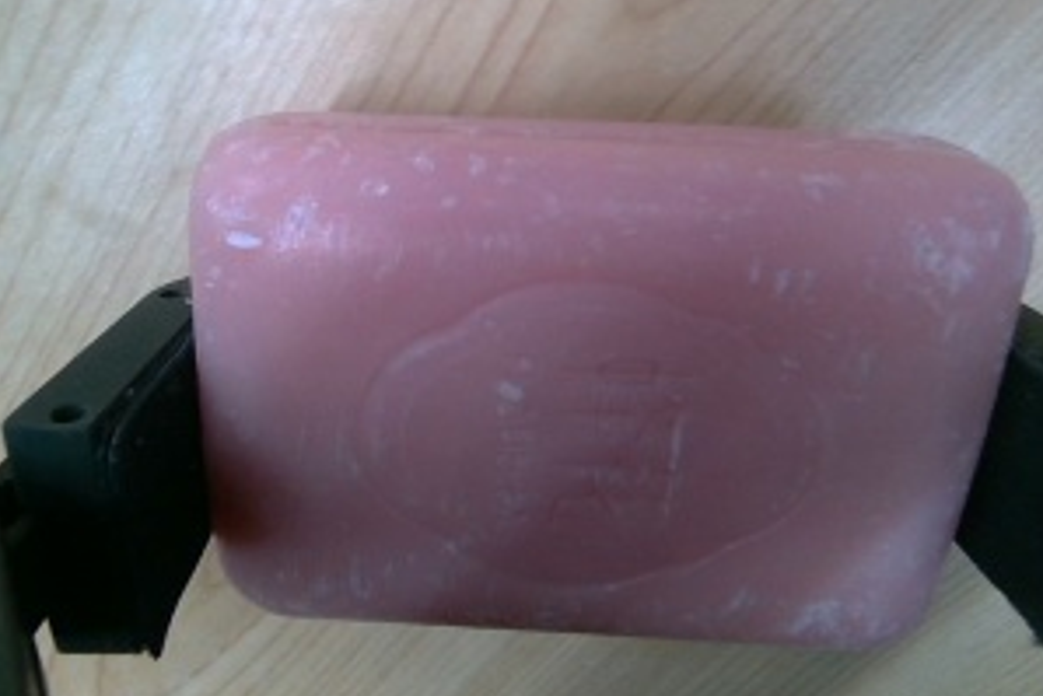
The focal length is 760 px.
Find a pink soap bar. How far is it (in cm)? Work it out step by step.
Position in the image: (603, 351)
Edges: (202, 355), (992, 399)
Apparent size = √((992 − 202)² + (399 − 355)²) = 791 px
Physical size ≈ 7.5 cm
Depth = focal length × physical size / apparent size = 760 × 7.5 / 791 = 7.2 cm
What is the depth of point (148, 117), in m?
0.099
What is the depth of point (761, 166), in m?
0.064
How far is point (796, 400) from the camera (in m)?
0.069
